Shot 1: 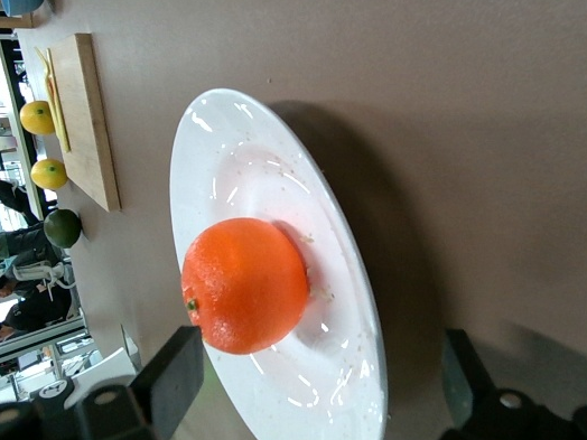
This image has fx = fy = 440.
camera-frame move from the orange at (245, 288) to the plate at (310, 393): 2.9 centimetres right, 7.1 centimetres down and 3.5 centimetres forward
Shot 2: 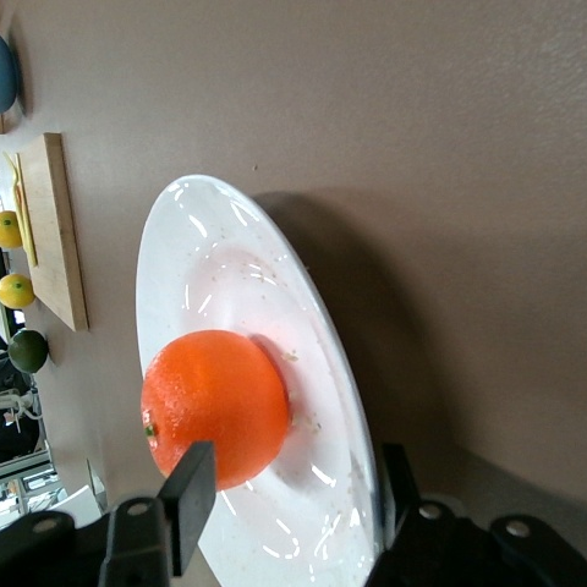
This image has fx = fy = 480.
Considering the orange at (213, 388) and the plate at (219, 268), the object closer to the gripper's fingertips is the orange.
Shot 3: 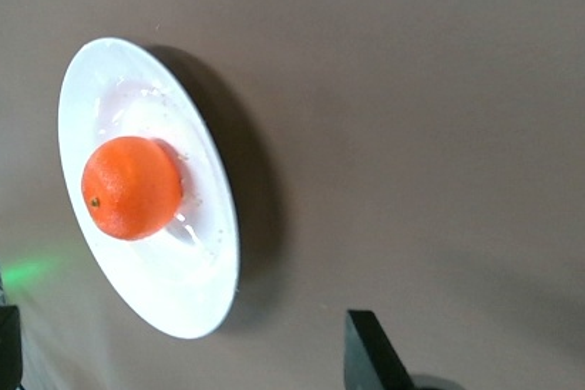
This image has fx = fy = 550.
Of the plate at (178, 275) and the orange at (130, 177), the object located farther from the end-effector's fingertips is the plate.
